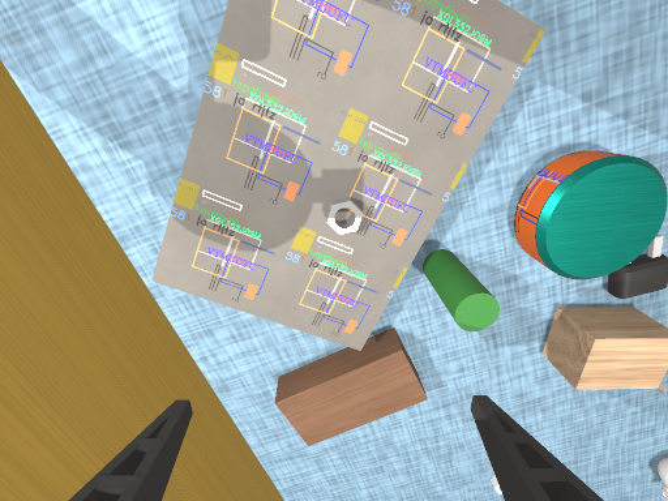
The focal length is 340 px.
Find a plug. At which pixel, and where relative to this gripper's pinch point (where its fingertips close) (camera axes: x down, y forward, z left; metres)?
(641,273), offset (-0.025, 0.162, -0.232)

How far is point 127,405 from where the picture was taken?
1.271 feet

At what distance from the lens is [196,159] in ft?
0.639

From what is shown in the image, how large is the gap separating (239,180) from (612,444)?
45.2cm

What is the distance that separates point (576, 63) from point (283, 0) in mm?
183

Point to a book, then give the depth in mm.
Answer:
[328,138], 194 mm

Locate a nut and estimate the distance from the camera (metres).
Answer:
[351,222], 0.209 metres

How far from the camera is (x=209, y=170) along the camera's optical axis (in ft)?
0.647

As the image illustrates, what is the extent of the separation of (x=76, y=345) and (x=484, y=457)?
17.33 inches

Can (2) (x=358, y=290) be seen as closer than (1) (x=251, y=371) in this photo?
Yes

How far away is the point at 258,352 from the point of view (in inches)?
11.32

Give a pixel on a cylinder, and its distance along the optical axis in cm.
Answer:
(461, 291), 20.4 cm

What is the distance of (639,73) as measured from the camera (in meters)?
0.216

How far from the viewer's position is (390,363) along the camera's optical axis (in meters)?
0.261

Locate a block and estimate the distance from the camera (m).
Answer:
(350,388), 0.269 m

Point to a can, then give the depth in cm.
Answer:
[591,213], 21.4 cm

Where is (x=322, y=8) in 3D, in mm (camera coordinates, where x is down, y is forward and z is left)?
(-121, 169, 6)

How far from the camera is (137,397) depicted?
0.406 metres

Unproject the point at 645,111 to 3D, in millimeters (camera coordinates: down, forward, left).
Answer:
(-93, 225, -208)

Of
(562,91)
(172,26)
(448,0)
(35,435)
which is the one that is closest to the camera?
(448,0)

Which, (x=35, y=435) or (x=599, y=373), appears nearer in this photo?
(x=599, y=373)

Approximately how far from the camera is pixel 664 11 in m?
0.203

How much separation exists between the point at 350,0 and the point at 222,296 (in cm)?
18.8
